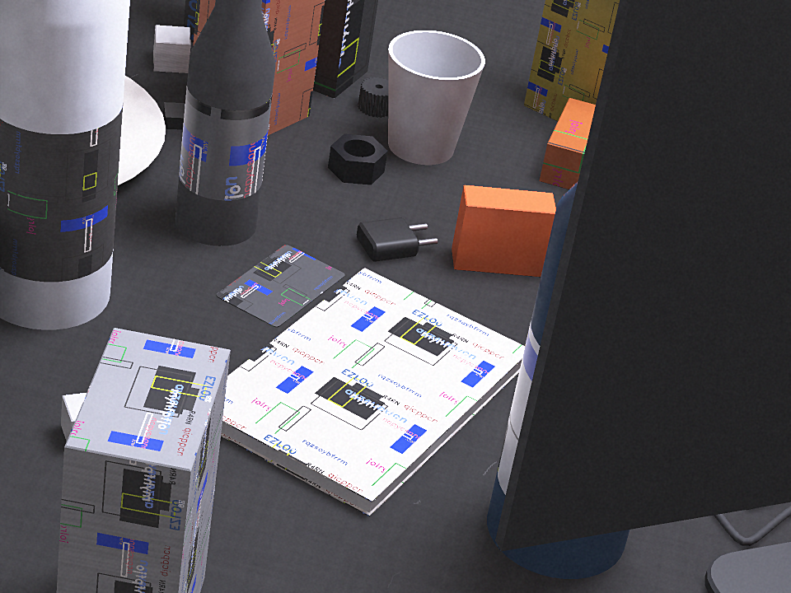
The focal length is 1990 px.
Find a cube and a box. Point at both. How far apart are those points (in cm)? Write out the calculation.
Cube: at (171, 49), depth ≈ 161.0 cm
Box: at (503, 231), depth ≈ 143.5 cm
Offset in the image plane ≈ 30.1 cm
Depth offset = 161.0 − 143.5 = 17.5 cm
Straight-line distance = √(offset in the image plane² + depth offset²) = √(30.1² + 17.5²) = 34.8 cm
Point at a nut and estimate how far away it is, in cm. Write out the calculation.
Position in the image: (358, 159)
Edges: (329, 156), (386, 162)
Span in pixels = √((386 − 329)² + (162 − 156)²) = 57 px
Physical span ≈ 4.4 cm
Distance = focal length × physical span / span in pixels = 1990 × 4.4 / 57 = 153.6 cm
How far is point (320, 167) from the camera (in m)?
1.540
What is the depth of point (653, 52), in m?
0.849
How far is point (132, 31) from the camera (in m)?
1.669
